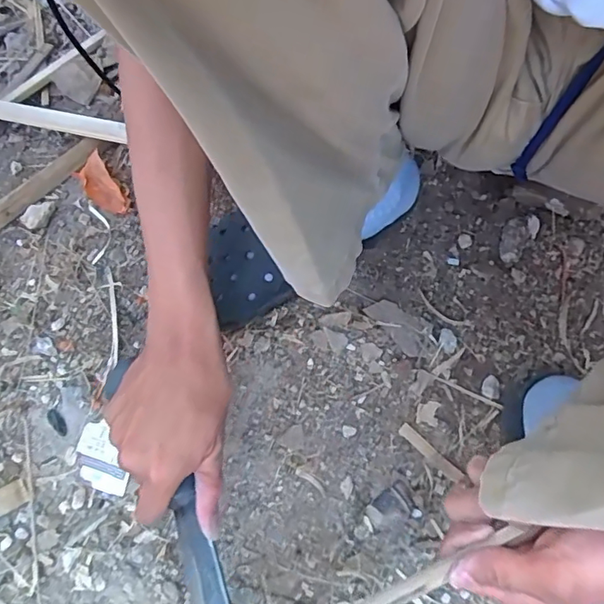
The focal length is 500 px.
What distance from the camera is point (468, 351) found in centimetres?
54.3

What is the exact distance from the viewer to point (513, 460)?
33.7 centimetres

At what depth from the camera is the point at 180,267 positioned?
395mm

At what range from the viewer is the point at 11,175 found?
1.881 feet

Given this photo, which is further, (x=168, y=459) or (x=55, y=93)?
(x=55, y=93)

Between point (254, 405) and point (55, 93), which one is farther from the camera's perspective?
point (55, 93)

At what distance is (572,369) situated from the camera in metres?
0.544

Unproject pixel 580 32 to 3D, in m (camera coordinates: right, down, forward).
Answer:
(0.181, -0.176, 0.314)

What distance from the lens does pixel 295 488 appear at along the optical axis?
0.495 meters

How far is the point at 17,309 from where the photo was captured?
511 mm

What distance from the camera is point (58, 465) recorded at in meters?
0.484

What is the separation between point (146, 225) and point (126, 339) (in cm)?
17.2

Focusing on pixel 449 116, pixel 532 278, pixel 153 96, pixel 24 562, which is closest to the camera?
pixel 449 116

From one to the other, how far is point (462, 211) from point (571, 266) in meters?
0.129

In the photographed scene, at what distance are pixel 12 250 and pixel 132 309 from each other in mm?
158

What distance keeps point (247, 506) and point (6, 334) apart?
0.961 ft

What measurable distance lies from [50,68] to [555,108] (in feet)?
1.978

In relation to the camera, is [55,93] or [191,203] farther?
[55,93]

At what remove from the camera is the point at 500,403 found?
1.744 ft

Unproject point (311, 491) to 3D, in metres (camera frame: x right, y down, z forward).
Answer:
(0.008, 0.170, 0.494)

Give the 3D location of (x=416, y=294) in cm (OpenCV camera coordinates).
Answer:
(12.3, -1.2, 55.7)

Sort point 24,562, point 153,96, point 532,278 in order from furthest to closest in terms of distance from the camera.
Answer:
point 532,278
point 24,562
point 153,96

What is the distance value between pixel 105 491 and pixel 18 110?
1.398 feet
